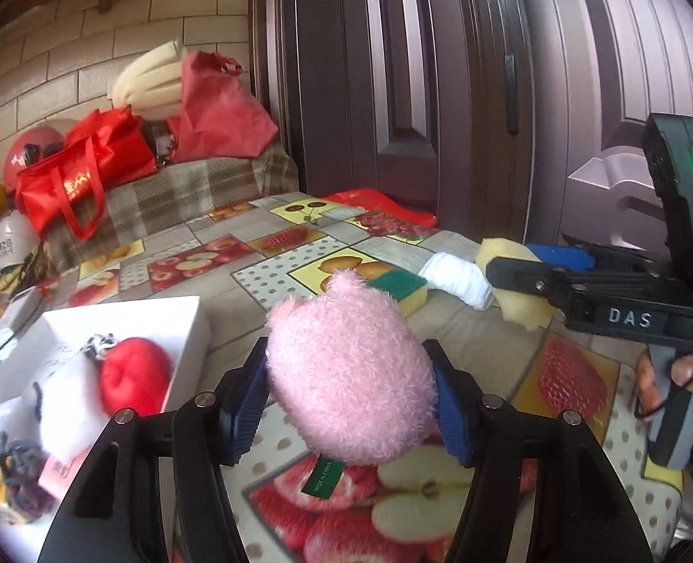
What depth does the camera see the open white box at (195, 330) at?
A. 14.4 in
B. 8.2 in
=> B.
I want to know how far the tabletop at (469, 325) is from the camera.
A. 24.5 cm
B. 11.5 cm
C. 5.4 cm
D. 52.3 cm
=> A.
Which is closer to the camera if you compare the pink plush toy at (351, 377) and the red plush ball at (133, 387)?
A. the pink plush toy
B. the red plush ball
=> A.
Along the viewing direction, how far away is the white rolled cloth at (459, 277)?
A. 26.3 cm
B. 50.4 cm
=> A.
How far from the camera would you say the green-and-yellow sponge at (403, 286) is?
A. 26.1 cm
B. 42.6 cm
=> A.
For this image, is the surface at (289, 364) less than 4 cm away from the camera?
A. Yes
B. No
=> B.
